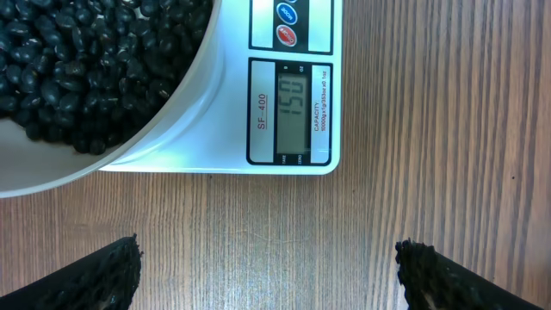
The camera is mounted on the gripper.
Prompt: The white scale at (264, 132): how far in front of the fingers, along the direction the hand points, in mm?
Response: Approx. 96 millimeters.

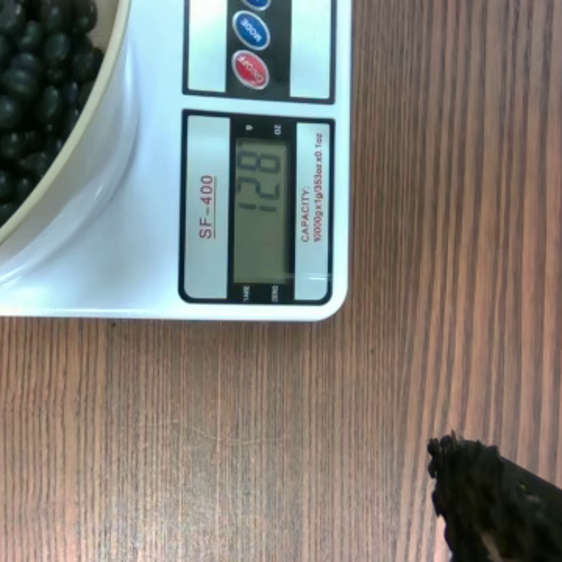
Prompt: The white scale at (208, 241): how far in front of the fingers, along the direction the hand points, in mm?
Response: Approx. 96 millimeters.

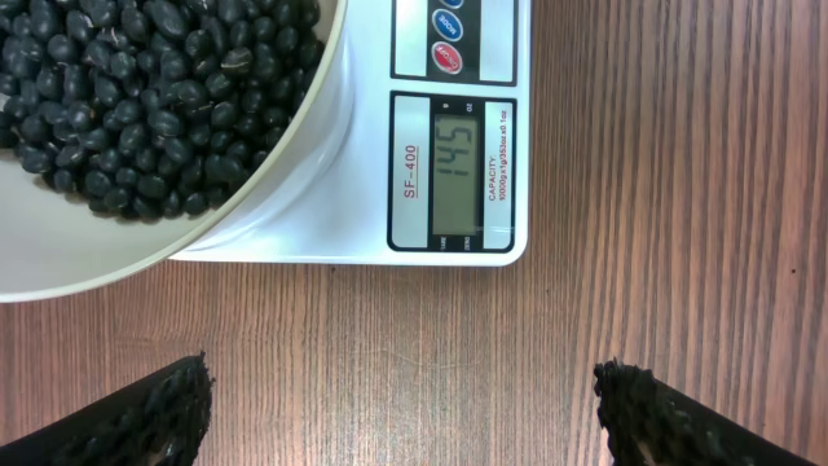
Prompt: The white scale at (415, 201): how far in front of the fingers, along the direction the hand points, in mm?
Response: Approx. 96 millimeters.

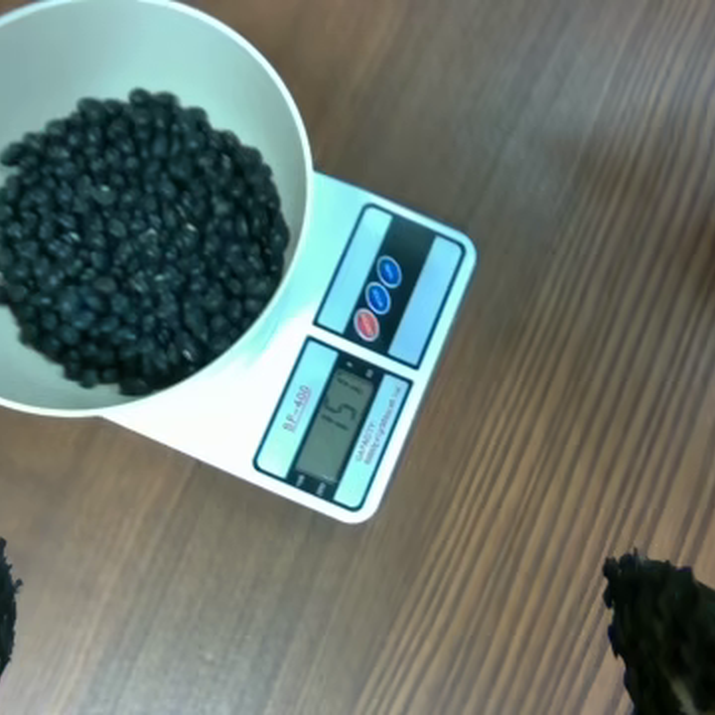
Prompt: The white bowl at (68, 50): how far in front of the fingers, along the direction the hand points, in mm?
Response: Approx. 225 millimeters.

